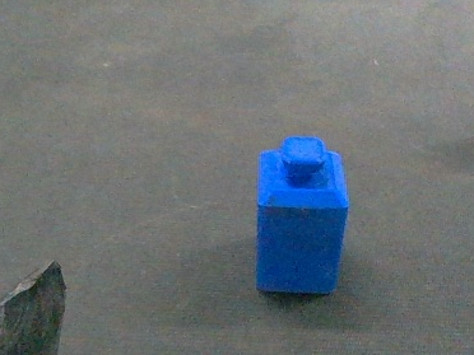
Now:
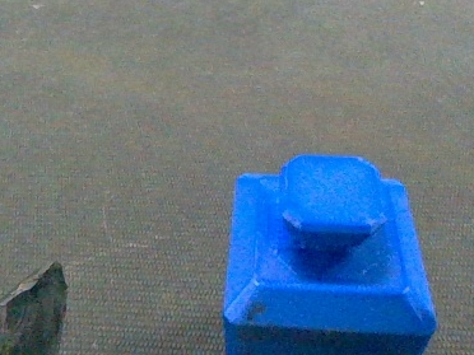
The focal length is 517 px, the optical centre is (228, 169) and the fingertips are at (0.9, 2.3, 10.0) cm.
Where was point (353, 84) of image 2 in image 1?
[326, 116]
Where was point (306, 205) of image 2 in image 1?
[291, 154]
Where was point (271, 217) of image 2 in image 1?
[277, 165]
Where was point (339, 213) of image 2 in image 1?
[305, 156]
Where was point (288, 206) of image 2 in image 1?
[284, 155]
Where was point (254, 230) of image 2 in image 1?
[273, 170]
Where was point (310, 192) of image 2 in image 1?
[293, 150]
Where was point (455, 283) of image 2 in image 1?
[381, 223]
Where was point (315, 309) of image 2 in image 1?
[297, 199]
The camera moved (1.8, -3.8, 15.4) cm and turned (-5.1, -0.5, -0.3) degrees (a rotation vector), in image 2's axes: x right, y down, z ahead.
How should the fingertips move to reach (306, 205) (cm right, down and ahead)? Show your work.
Same point in image 1: (291, 154)
Lens distortion: small
With the camera's turn undone = (291, 154) rotated by (5.1, 0.5, 0.3) degrees = (296, 108)
Shift in y = 108 - 205 = -97 px
Pixels from centre = 108 - 169 = -61 px
Depth = (focal length · move down - pixels from centre · move ahead) / shift = (517 · (-3.8) - (-61) · 15.4) / (-97) = (-1964.6 - (-939.4)) / (-97) = -1025.2 / (-97) = 10.6 cm
Right of the camera = (x - centre x) · depth / focal length = (306 - 228) · 10.6 / 517 = 1.6 cm
Down from the camera = (y - centre y) · depth / focal length = (205 - 169) · 10.6 / 517 = 0.7 cm
From the fingertips = (right, down, depth) - fingertips = (1.6, 0.7, 10.6) - (0.9, 2.3, 10.0) = (0.7, -1.6, 0.6) cm
Between the fingers? maybe
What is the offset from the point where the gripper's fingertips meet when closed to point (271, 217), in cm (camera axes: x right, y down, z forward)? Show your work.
Same point in image 1: (277, 165)
Lens distortion: small
With the camera's turn undone = (277, 165) rotated by (5.1, 0.5, 0.3) degrees = (282, 119)
Shift in y = 119 - 217 = -98 px
Pixels from centre = 119 - 169 = -50 px
Depth = (focal length · move down - pixels from centre · move ahead) / shift = (517 · (-3.8) - (-50) · 15.4) / (-98) = (-1964.6 - (-770)) / (-98) = -1194.6 / (-98) = 12.2 cm
Right of the camera = (x - centre x) · depth / focal length = (271 - 228) · 12.2 / 517 = 1.0 cm
Down from the camera = (y - centre y) · depth / focal length = (217 - 169) · 12.2 / 517 = 1.1 cm
From the fingertips = (right, down, depth) - fingertips = (1.0, 1.1, 12.2) - (0.9, 2.3, 10.0) = (0.1, -1.2, 2.2) cm
Between the fingers? no
